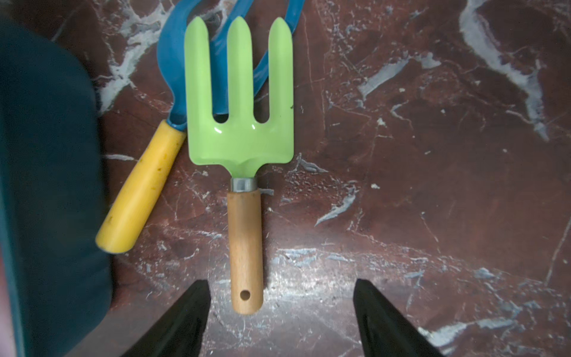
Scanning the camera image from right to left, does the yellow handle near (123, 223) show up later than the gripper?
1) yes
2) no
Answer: 1) yes
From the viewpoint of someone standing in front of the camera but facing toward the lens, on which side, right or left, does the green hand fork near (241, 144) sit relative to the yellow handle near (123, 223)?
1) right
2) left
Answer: 2) left
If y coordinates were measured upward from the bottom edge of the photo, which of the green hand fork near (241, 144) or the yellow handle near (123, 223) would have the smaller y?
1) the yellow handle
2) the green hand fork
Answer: 1) the yellow handle
